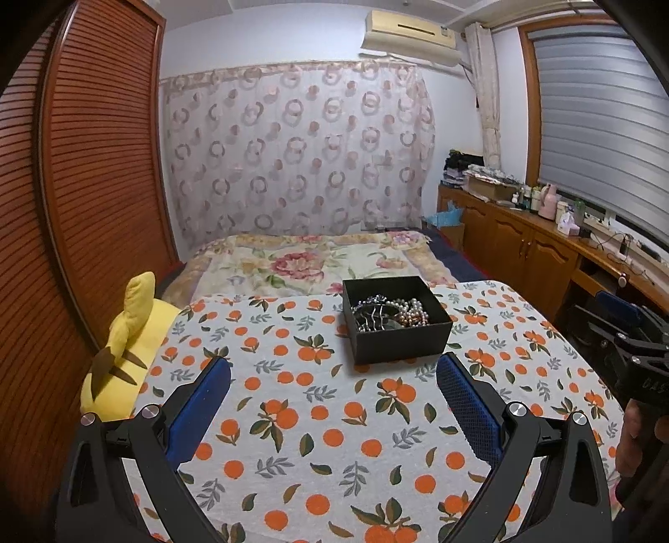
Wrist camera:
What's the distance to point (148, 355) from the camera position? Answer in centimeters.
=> About 45.0 cm.
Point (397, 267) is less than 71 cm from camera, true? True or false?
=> False.
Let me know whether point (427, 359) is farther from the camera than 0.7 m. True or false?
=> False.
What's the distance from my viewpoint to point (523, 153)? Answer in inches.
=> About 56.8 in.
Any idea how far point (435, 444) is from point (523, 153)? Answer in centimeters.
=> About 223.1 cm.
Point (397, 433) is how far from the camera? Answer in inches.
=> About 9.1 in.
